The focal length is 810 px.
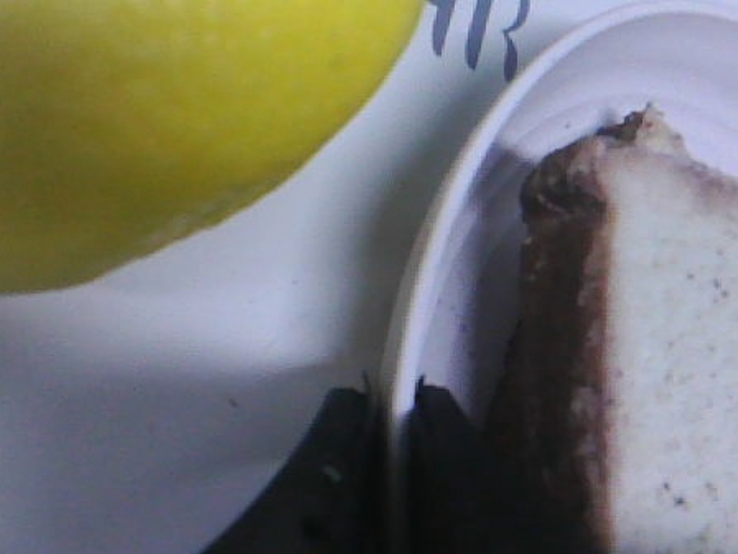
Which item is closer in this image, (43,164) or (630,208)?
(43,164)

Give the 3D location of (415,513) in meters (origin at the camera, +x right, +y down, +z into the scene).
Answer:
(0.006, 0.030, 0.105)

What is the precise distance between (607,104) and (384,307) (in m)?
0.073

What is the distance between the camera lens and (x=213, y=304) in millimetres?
133

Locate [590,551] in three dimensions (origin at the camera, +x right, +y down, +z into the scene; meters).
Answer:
(0.021, 0.026, 0.077)

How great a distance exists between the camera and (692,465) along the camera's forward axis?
12.4 centimetres

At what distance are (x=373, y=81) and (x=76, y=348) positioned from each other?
0.193ft

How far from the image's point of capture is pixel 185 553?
0.403 feet

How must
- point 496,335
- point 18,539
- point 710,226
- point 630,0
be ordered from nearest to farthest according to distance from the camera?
point 18,539 → point 710,226 → point 496,335 → point 630,0

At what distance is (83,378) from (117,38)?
61 mm

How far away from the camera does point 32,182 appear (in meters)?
0.077

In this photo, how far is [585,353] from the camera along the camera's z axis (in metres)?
0.124

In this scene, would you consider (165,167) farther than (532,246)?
No

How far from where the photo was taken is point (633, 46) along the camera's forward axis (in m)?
0.169

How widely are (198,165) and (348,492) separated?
3.9cm

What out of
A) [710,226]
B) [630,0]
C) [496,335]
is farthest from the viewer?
[630,0]

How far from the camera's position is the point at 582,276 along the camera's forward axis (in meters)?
0.127

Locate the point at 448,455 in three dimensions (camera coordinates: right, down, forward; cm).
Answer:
(1.0, 2.1, 9.8)

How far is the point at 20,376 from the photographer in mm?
114

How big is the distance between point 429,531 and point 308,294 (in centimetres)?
6.0

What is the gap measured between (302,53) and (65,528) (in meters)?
0.074

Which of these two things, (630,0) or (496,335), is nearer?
(496,335)

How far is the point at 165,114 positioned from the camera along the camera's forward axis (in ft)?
0.255
